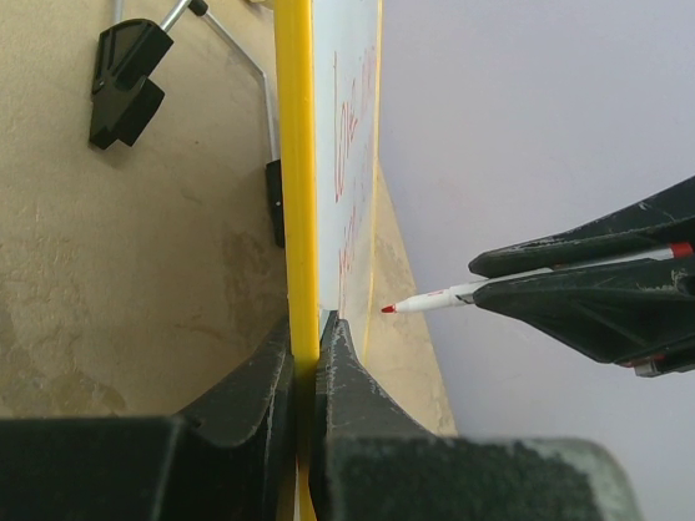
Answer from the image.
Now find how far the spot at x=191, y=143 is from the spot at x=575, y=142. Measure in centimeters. 50.2
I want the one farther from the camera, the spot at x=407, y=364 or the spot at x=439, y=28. spot at x=439, y=28
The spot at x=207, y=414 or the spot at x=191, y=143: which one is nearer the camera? spot at x=207, y=414
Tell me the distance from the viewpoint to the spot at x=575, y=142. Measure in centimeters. 61.2
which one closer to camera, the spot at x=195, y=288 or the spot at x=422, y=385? spot at x=195, y=288
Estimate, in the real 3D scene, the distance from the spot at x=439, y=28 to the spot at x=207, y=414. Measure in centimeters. 73.5
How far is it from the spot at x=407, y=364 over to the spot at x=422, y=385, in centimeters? 3.9
